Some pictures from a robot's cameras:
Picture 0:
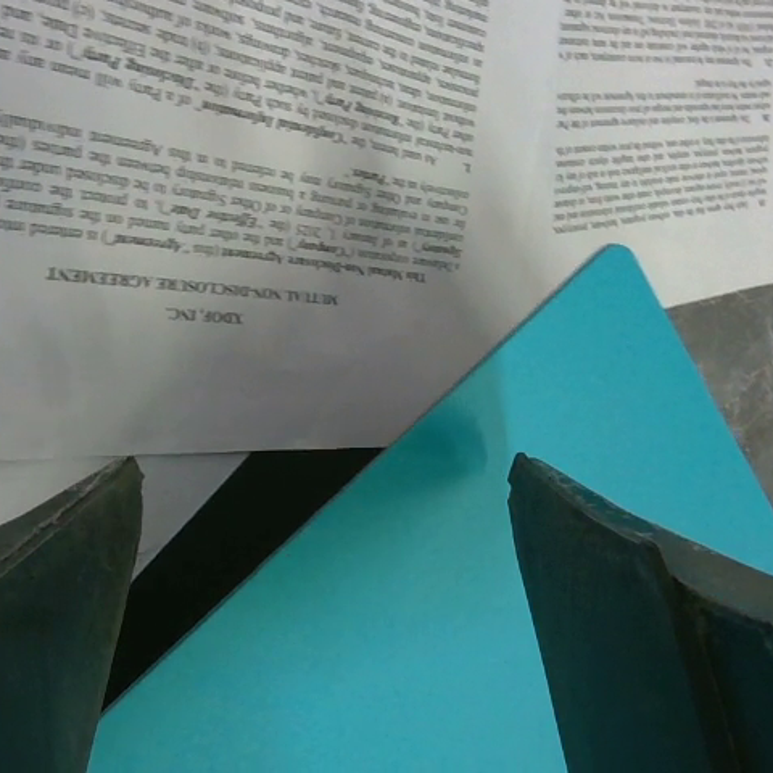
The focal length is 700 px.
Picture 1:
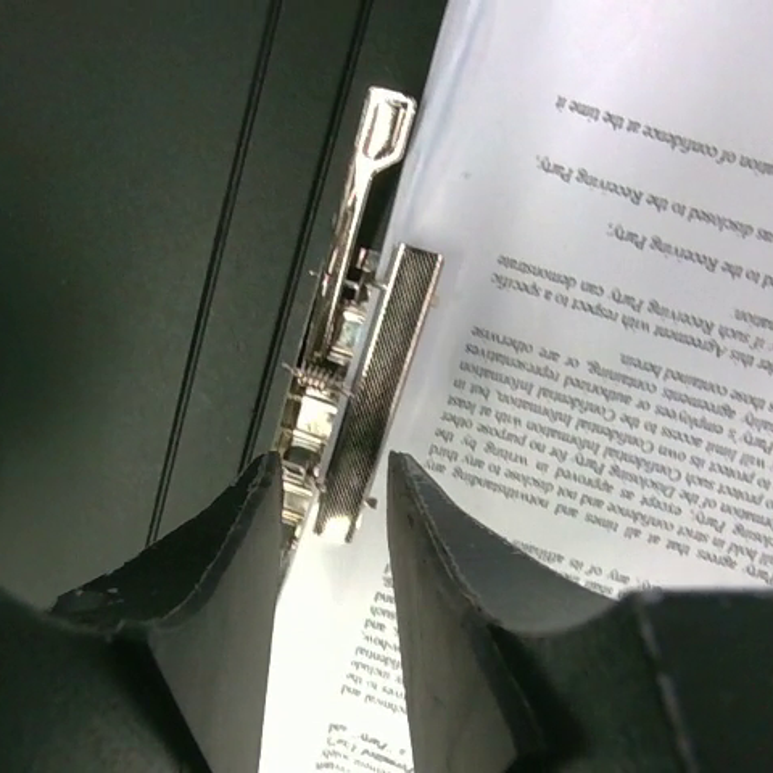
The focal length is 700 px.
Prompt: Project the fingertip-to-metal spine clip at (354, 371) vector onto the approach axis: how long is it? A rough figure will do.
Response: 27 millimeters.

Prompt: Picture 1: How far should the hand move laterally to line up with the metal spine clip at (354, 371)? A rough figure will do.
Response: Right 5 millimeters.

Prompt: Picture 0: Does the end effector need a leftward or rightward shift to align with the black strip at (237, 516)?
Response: Left.

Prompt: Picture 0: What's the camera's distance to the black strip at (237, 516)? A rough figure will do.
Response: 192 millimeters.

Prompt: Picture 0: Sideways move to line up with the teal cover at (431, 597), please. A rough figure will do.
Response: Right 25 millimeters.

